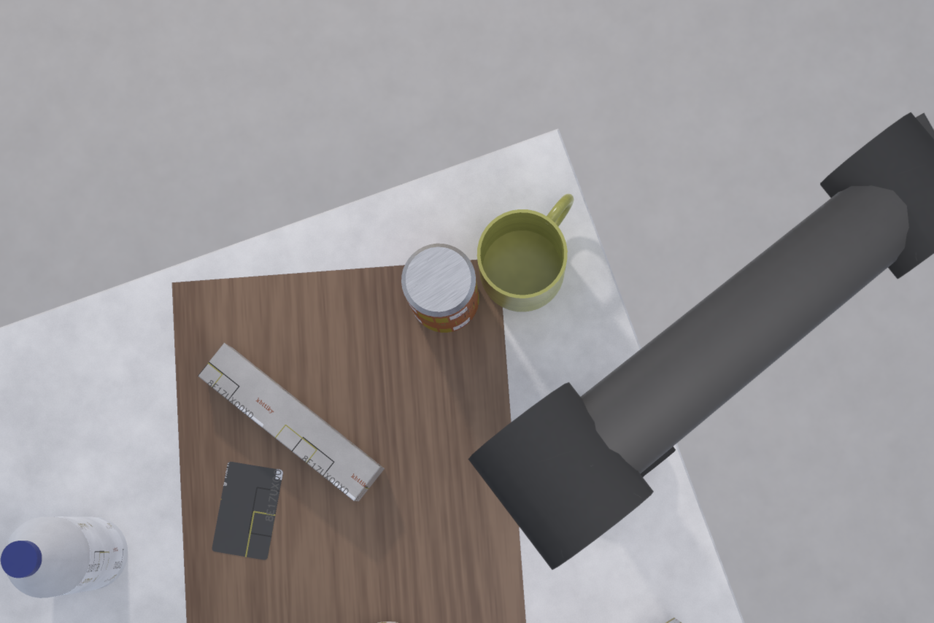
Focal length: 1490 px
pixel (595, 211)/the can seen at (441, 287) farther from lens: pixel (595, 211)
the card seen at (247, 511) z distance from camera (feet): 4.6
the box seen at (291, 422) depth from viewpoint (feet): 4.5
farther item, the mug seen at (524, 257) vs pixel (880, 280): pixel (880, 280)
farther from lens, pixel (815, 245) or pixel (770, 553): pixel (770, 553)
